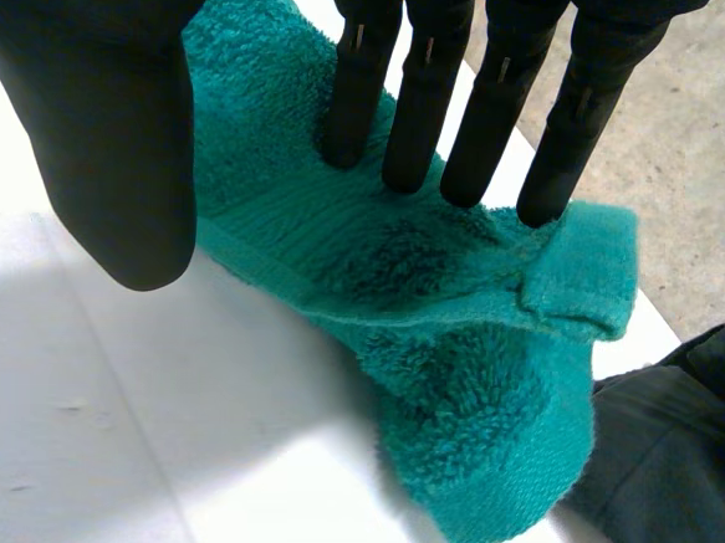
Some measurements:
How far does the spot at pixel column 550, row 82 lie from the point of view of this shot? The z-distance from the camera to the spot at pixel column 550, row 82 is 22.8 inches.
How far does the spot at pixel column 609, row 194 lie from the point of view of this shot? The z-distance from the camera to the spot at pixel column 609, row 194 is 21.2 inches.
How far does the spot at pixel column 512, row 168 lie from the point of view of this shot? The z-distance from the camera to the spot at pixel column 512, row 168 is 17.0 inches.
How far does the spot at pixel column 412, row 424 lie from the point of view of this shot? The z-distance from the camera to the spot at pixel column 412, row 424 is 5.4 inches.
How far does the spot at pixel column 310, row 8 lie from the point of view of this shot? The z-distance from the camera to the spot at pixel column 310, row 8 is 13.2 inches.
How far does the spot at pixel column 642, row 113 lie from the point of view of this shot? The z-distance from the camera to the spot at pixel column 642, row 113 is 20.3 inches.
